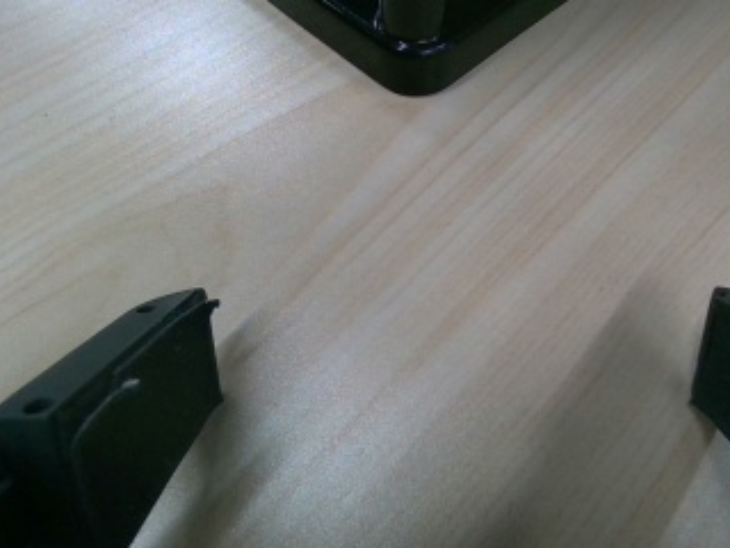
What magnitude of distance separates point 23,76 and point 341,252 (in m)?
0.106

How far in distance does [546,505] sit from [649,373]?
1.32 inches

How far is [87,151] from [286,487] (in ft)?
0.317

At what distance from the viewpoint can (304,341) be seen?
0.103 metres

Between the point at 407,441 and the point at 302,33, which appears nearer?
the point at 407,441

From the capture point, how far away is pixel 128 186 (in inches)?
4.87

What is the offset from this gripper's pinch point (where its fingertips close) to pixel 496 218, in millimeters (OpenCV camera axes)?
(11, -19, 1)

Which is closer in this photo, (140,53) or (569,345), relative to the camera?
(569,345)

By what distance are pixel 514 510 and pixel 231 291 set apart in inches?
2.80

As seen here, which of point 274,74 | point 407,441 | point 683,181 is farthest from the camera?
point 274,74

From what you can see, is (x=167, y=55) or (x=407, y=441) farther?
(x=167, y=55)

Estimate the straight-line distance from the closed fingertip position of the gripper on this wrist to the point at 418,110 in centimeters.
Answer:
5.3

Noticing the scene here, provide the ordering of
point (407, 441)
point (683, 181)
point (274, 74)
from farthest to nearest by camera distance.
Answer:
point (274, 74), point (683, 181), point (407, 441)

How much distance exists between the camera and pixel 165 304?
0.259ft

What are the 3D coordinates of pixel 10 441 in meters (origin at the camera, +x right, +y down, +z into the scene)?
(-0.037, 0.018, 0.055)

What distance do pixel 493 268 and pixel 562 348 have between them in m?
0.022

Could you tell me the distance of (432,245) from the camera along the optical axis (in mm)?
111

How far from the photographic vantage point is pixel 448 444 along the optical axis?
0.092 metres

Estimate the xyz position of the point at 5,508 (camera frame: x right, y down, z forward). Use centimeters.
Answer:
(-3.8, 2.5, 5.5)

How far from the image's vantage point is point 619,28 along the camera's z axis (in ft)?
0.454

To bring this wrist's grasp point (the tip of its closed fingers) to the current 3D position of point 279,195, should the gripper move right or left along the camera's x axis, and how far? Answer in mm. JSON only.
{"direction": "left", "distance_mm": 40}

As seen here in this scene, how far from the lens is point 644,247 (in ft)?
0.349

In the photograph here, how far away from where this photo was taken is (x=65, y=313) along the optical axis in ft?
0.359

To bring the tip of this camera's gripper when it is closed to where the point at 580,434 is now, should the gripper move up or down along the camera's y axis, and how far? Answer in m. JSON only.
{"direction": "down", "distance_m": 0.024}

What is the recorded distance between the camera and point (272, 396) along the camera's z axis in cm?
9.9

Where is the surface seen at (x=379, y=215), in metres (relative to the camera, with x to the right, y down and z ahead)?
(0.004, -0.013, 0.115)

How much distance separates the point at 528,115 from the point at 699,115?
45 mm
